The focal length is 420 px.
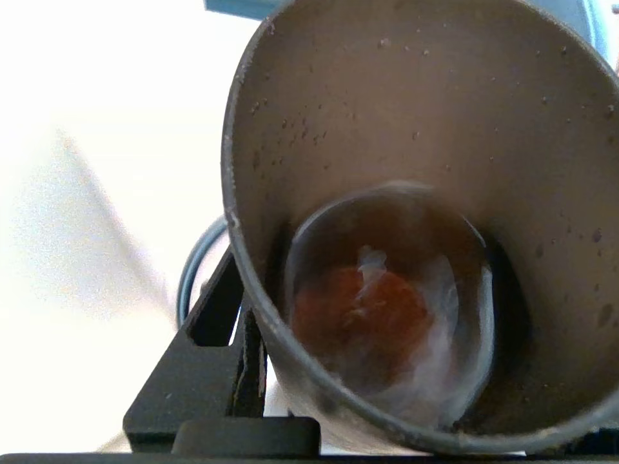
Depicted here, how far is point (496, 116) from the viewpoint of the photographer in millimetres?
103

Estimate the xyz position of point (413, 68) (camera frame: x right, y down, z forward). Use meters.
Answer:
(0.027, -0.042, 0.106)

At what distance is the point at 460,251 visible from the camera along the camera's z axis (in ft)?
0.428

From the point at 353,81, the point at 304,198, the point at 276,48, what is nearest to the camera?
the point at 276,48

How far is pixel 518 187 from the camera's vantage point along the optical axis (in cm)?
10.6

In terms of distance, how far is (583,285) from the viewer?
8.7 centimetres

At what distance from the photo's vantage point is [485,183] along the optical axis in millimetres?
116

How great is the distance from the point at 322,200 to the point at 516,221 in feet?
0.198

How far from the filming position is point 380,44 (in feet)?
0.332

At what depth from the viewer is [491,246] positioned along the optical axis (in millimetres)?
123

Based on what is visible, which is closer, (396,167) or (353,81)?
(353,81)

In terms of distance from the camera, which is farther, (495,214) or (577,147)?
(495,214)

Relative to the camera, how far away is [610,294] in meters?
0.078

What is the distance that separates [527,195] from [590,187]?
2.0 cm

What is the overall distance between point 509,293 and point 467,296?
15 millimetres

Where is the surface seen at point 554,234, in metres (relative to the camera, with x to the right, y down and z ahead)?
(0.059, 0.001, 0.097)

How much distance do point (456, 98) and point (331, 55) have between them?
3.5 centimetres

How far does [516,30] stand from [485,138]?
28 mm

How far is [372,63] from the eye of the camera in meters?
0.105

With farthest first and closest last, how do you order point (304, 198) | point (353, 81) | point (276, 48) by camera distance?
point (304, 198) → point (353, 81) → point (276, 48)

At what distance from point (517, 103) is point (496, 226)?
3.7 cm

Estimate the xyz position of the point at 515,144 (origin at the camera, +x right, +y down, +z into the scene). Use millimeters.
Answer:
(52, -22, 102)

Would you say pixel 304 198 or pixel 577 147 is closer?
pixel 577 147
